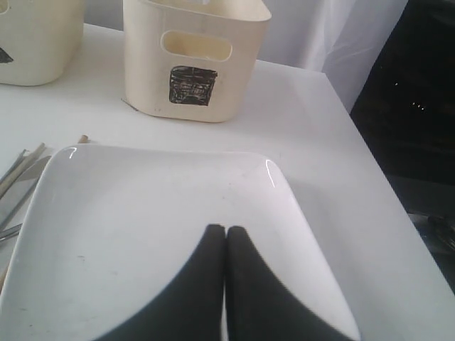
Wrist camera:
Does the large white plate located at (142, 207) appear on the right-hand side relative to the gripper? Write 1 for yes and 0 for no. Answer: 0
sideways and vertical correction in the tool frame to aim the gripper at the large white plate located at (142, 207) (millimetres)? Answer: left: 80 / down: 95
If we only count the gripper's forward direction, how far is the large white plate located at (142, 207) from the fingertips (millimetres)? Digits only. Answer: 204
